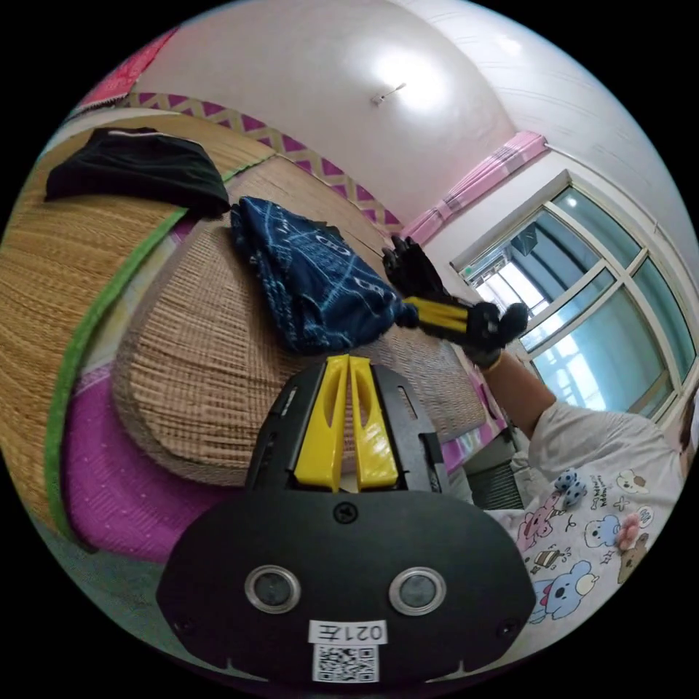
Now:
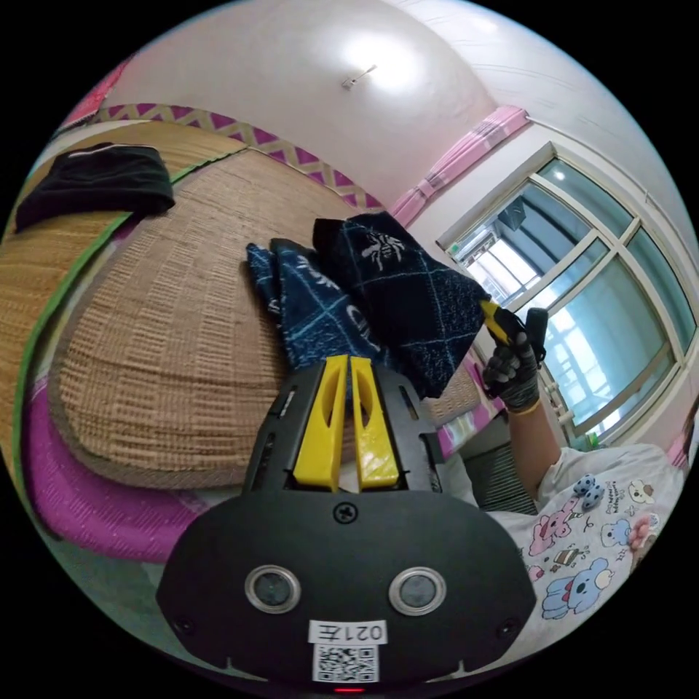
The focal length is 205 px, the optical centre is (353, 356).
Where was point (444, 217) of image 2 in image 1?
[459, 239]
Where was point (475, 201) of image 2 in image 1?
[490, 226]
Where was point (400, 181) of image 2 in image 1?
[419, 201]
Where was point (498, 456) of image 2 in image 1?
[497, 474]
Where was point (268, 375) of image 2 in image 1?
hidden
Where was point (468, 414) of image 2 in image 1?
[475, 431]
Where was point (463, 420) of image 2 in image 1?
[472, 435]
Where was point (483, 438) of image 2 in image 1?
[485, 456]
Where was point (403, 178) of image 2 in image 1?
[423, 198]
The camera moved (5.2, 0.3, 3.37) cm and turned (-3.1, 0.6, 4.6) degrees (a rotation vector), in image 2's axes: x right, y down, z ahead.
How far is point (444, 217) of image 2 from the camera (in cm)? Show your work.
Same point in image 1: (459, 239)
Lens distortion: too large to triangulate
Depth by eye ≈ 125.7 cm
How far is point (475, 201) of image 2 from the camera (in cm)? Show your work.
Same point in image 1: (490, 226)
Lens distortion: too large to triangulate
Depth by eye ≈ 107.8 cm
